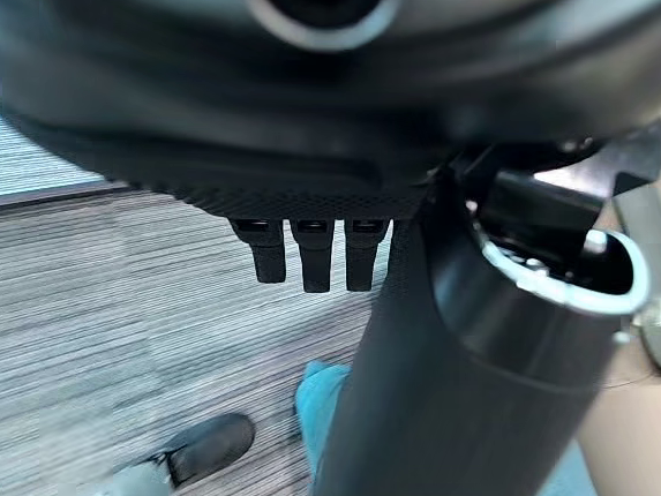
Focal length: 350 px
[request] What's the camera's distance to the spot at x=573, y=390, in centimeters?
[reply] 6.4 centimeters
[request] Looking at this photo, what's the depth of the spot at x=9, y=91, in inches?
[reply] 2.1 inches
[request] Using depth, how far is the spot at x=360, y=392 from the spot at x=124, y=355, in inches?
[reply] 22.1 inches
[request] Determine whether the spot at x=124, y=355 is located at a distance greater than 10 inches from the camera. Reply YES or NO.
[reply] YES
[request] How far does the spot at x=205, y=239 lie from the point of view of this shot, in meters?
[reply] 0.596 meters
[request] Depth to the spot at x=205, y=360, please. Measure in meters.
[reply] 0.560 meters
